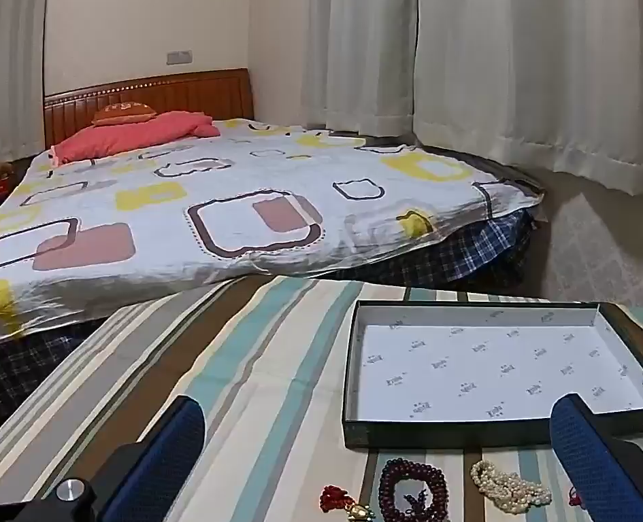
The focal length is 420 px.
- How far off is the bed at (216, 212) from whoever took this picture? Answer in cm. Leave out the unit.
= 82.9
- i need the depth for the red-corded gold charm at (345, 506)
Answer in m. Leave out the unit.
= 0.276
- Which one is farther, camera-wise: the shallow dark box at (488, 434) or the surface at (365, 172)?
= surface at (365, 172)
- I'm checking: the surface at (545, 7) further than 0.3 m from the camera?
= yep
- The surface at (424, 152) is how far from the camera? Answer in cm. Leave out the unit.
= 128.7
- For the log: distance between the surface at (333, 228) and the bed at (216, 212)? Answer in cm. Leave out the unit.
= 24.0
